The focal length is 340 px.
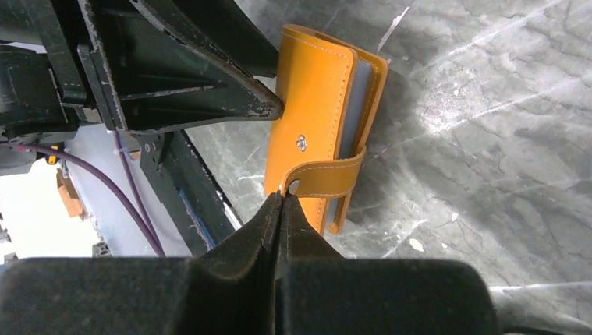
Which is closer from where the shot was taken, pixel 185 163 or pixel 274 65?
pixel 274 65

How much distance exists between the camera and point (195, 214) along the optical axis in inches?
14.35

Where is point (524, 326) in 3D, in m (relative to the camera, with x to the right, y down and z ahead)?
(0.102, 0.071, 0.152)

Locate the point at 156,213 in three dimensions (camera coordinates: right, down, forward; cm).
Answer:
(-18.6, 6.1, 45.2)

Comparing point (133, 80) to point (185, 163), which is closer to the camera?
point (133, 80)

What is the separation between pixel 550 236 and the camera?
13.5 cm

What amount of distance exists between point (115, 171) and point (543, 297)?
1.840ft

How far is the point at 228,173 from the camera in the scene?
0.30 m

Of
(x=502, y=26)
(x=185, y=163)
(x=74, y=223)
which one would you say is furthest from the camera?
(x=74, y=223)

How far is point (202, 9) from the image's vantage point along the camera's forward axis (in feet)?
0.58

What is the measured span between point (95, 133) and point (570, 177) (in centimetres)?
62.5

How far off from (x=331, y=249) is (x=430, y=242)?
11.0 centimetres

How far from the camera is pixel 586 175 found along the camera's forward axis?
0.12 m

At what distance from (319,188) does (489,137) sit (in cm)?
7.6

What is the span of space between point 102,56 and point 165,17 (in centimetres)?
3.4

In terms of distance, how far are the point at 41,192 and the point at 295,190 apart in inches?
116.00

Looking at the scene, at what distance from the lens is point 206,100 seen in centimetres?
17.6

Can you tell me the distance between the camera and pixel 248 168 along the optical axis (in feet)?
0.91

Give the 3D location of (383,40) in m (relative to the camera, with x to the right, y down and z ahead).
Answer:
(0.043, -0.062, 0.164)

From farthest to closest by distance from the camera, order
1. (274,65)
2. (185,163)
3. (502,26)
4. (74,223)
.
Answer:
1. (74,223)
2. (185,163)
3. (274,65)
4. (502,26)

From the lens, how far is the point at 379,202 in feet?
0.63

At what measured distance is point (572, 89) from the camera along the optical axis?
119 mm

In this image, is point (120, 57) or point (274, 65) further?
point (274, 65)
